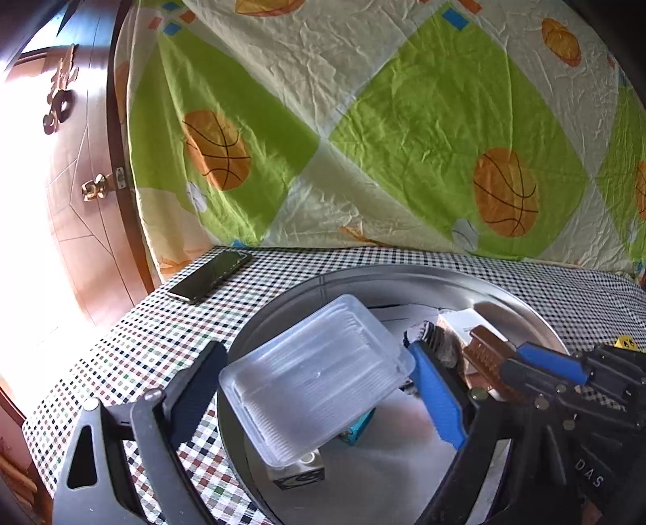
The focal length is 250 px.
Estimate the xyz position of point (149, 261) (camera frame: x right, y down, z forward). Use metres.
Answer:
(-0.437, -0.039, 0.541)

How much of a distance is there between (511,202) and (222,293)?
0.499 metres

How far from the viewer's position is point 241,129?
13.96 inches

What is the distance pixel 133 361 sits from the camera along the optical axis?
222 mm

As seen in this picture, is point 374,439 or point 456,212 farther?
point 456,212

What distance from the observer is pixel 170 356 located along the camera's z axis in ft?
0.768

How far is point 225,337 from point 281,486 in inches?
7.35

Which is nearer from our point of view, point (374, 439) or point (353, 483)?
point (353, 483)

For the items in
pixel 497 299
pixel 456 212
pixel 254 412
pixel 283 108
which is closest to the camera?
pixel 254 412

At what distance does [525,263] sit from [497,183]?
189mm

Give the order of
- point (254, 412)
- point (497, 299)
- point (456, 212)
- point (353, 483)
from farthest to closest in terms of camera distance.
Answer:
point (456, 212), point (497, 299), point (353, 483), point (254, 412)

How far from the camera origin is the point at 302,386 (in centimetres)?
9.3

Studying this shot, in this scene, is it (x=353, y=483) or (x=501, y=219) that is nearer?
(x=353, y=483)

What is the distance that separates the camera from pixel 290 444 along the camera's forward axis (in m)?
0.079

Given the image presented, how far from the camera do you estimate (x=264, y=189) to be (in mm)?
406

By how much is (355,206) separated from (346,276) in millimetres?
196

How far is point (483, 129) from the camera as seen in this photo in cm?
26.4

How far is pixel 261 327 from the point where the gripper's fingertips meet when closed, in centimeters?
8.6

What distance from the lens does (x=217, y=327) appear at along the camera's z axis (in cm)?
28.0

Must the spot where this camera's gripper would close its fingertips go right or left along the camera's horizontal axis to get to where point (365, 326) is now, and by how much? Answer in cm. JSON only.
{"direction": "right", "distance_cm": 2.3}

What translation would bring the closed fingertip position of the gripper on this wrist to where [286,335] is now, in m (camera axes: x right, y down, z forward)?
(-0.013, -0.008, -0.022)

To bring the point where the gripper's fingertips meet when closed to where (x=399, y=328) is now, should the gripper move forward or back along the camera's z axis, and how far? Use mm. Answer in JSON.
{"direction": "forward", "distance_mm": 119}

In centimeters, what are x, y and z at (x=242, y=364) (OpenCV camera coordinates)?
(-3.3, 3.9, 10.0)

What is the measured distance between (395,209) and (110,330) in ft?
1.643

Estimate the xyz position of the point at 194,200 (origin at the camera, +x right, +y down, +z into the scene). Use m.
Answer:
(-0.245, -0.153, 0.441)

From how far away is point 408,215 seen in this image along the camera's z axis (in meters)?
0.393

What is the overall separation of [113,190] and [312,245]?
50.4cm
